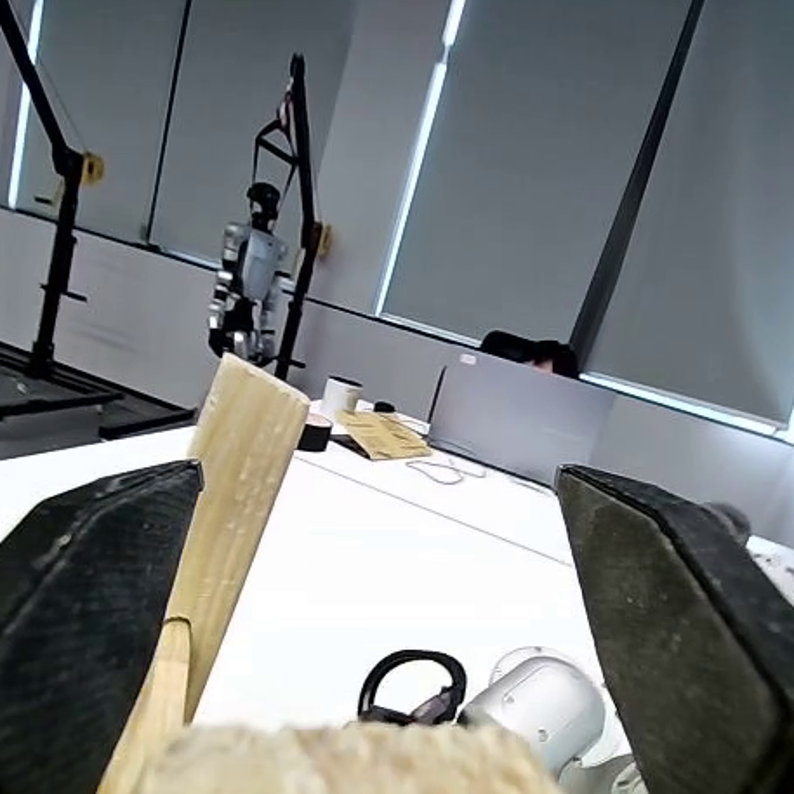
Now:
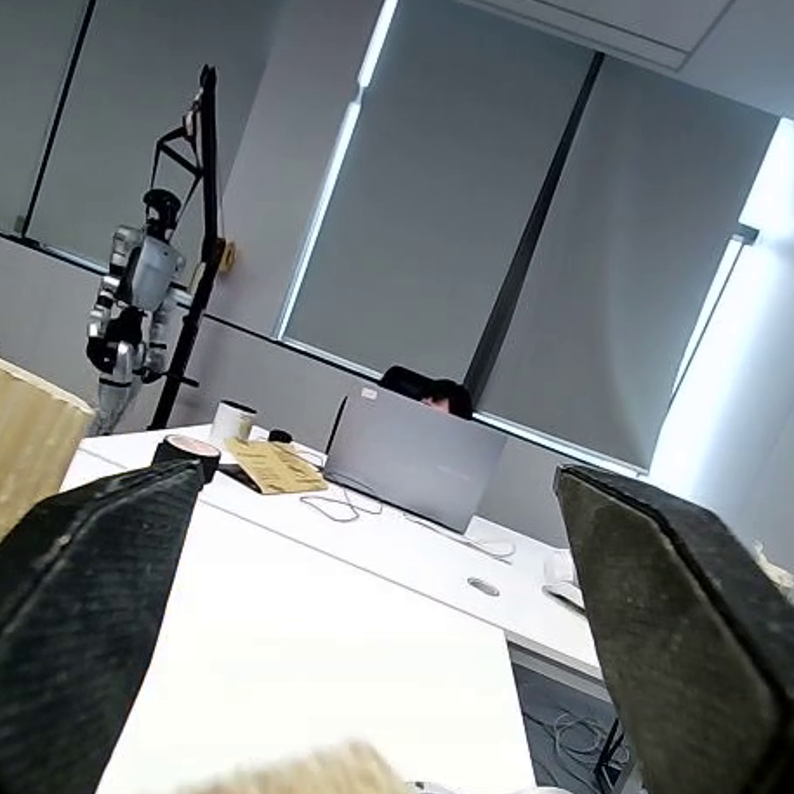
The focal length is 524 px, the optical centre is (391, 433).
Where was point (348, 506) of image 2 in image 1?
[452, 470]
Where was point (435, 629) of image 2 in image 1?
[545, 584]
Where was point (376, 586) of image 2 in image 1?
[484, 543]
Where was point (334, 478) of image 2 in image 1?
[438, 445]
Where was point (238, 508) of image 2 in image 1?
[352, 473]
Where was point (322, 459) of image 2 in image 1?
[425, 427]
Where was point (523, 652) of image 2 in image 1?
hidden
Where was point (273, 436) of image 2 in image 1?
[378, 408]
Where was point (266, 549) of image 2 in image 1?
[379, 509]
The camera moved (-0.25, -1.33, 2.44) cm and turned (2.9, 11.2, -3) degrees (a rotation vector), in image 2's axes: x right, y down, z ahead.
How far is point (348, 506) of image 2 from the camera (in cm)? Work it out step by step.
Same point in image 1: (452, 470)
Lens distortion: small
Without the rotation = (452, 470) rotated by (-2.9, -11.2, 3) degrees = (347, 497)
Shift in y = 497 - 506 = -9 px, too small to triangulate
Depth by eye ≈ 99.2 cm
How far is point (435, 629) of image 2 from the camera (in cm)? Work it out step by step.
Same point in image 1: (545, 584)
Lens distortion: small
Without the rotation = (545, 584) rotated by (-2.9, -11.2, 3) degrees = (432, 612)
Shift in y = 612 - 629 = -17 px
Pixels from centre = 612 - 433 = 179 px
Depth = (focal length * move down - pixels from centre * move ahead) / shift = (524 * (-1.33) - 179 * 2.44) / (-17) = (-696.92 - 436.76) / (-17) = -1133.68 / (-17) = 66.7 cm
